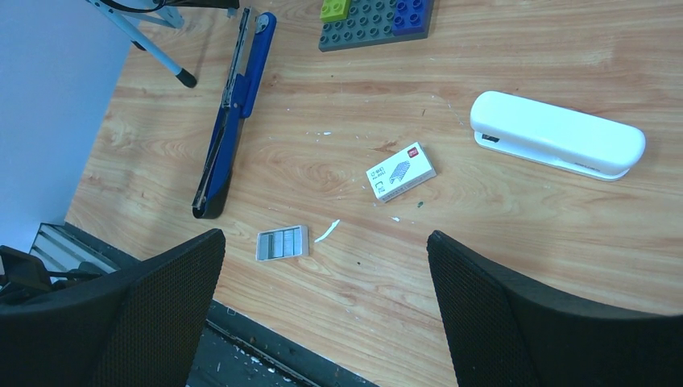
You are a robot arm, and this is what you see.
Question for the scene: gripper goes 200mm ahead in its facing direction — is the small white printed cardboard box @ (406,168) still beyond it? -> no
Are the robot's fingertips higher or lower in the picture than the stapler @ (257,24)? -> The robot's fingertips are lower in the picture.
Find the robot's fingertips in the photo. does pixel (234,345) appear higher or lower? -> In the photo, pixel (234,345) appears lower than the robot's fingertips.
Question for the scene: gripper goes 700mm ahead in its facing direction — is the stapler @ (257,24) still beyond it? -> no
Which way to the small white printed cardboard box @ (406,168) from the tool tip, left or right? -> Should be right.
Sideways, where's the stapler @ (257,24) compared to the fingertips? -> From here, 10.5cm to the left.
